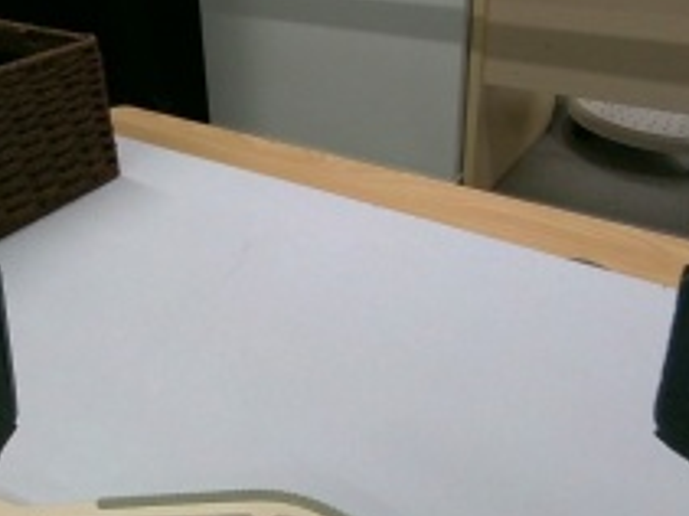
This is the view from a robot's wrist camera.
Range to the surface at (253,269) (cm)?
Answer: Its depth is about 46.9 cm.
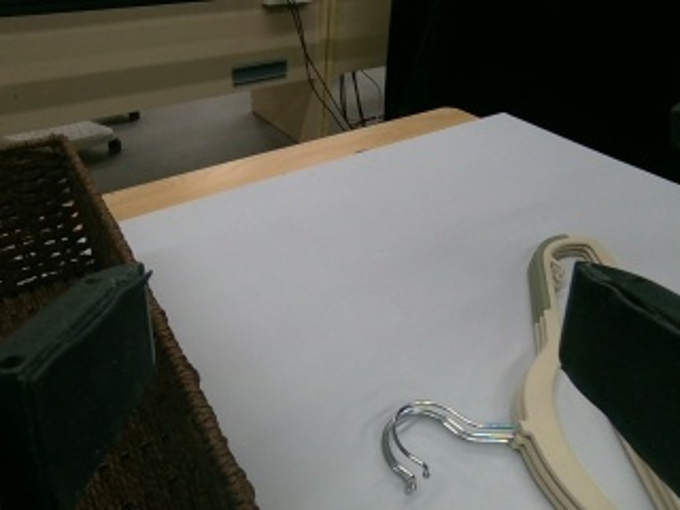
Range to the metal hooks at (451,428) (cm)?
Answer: Its depth is about 29.0 cm.
